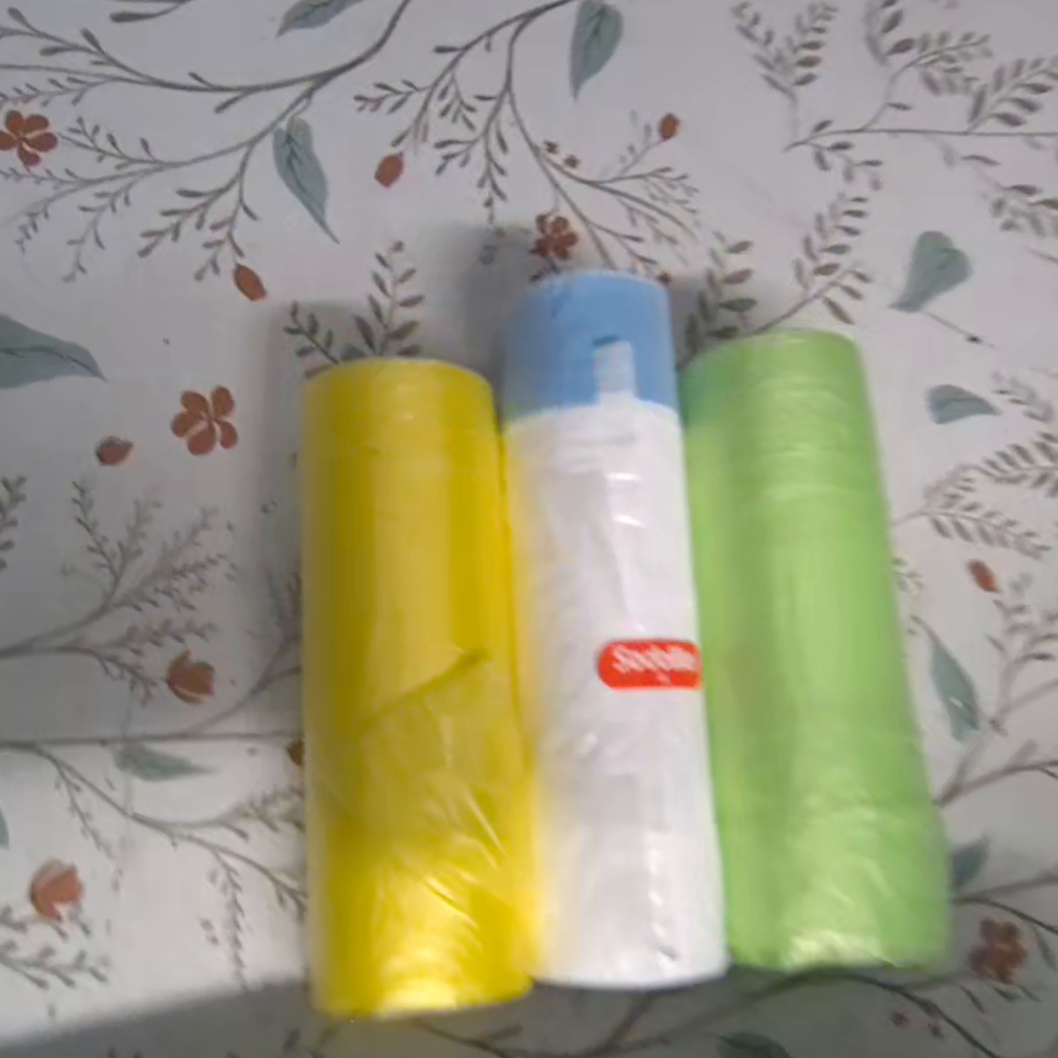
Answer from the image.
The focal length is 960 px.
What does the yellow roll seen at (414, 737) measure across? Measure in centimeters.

4.3 cm

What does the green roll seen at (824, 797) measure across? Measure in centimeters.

4.6 cm

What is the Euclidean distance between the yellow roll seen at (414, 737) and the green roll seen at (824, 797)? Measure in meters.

0.087 m

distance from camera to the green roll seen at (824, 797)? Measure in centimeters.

20.0 cm

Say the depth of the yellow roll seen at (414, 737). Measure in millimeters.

191 mm

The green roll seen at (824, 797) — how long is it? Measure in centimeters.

12.9 cm

